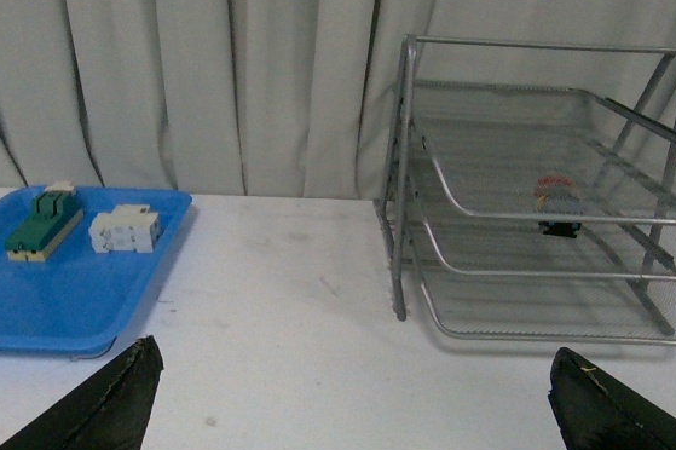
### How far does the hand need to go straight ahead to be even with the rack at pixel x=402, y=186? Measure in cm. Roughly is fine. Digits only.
39

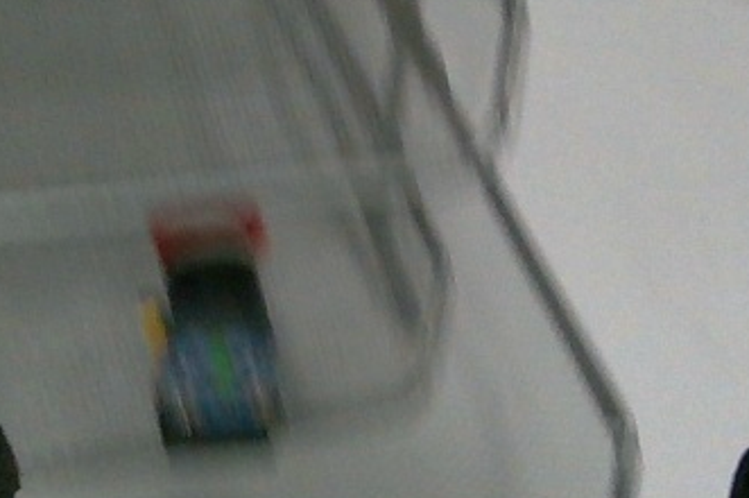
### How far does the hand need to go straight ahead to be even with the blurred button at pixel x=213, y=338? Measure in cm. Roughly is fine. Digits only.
15

